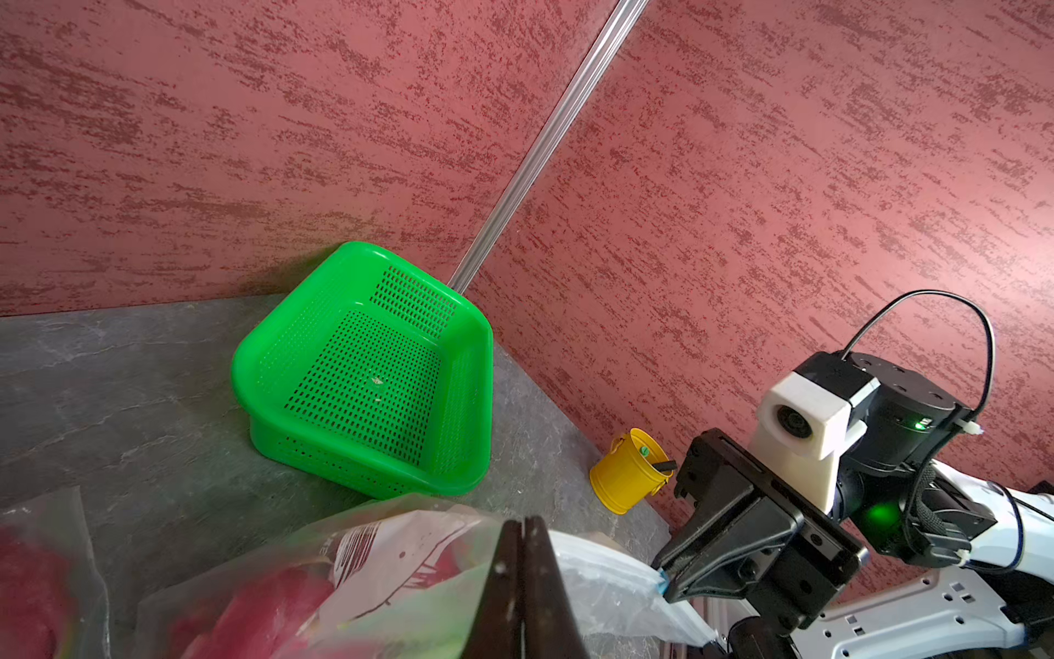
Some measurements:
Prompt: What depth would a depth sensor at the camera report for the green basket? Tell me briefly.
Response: Looks like 52.9 centimeters.

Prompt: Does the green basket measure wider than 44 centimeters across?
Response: No

